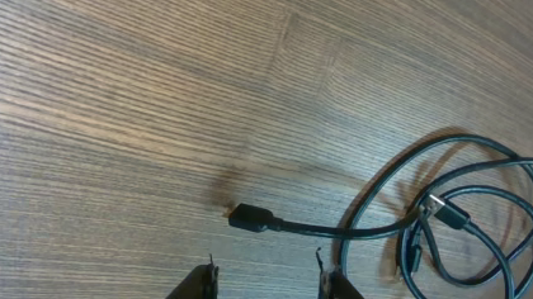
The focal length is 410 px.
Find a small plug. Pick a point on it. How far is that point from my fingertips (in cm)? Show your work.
Where the fingertips would meet: at (269, 288), depth ≈ 9.5 cm
Small plug: at (251, 218), depth ≈ 23.6 cm
Forward = object depth - fingertip depth = 23.6 - 9.5 = 14.1 cm
Right of the fingertips ≈ -1.2 cm
Down from the fingertips ≈ 1.0 cm
Distance = sqrt(forward^2 + right^2 + down^2) = sqrt(14.1^2 + (-1.2)^2 + 1.0^2) = 14.2 cm
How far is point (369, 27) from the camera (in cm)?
25.7
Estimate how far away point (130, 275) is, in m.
0.222
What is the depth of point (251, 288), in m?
0.259
